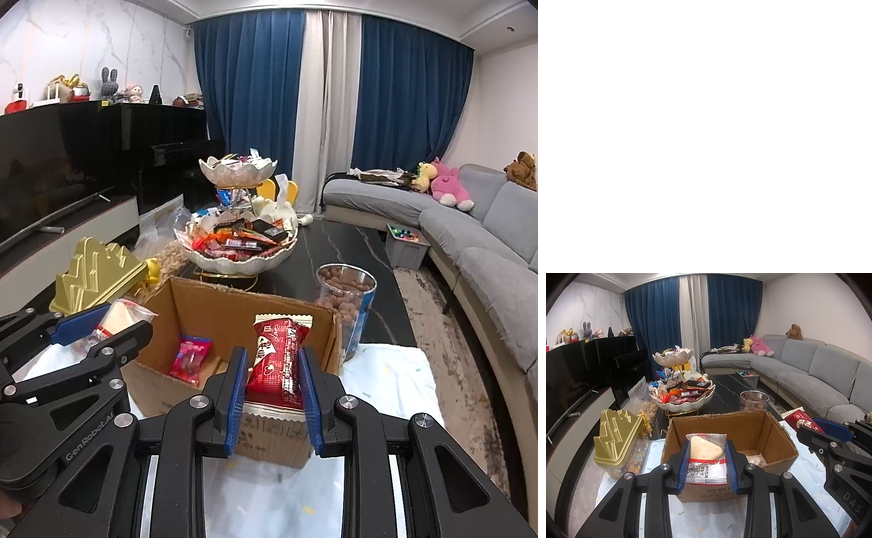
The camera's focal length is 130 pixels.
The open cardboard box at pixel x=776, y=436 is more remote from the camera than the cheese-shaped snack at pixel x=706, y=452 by 13.4 centimeters.
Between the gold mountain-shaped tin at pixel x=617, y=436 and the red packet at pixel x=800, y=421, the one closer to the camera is the red packet.
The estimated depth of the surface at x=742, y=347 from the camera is 205.8 centimeters.
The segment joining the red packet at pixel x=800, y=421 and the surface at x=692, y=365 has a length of 76.0 centimeters.
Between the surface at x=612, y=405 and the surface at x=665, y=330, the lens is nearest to the surface at x=612, y=405.
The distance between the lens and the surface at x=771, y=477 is 6.9 centimeters.
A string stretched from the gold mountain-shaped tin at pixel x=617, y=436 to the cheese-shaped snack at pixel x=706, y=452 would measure 28.1 centimeters.
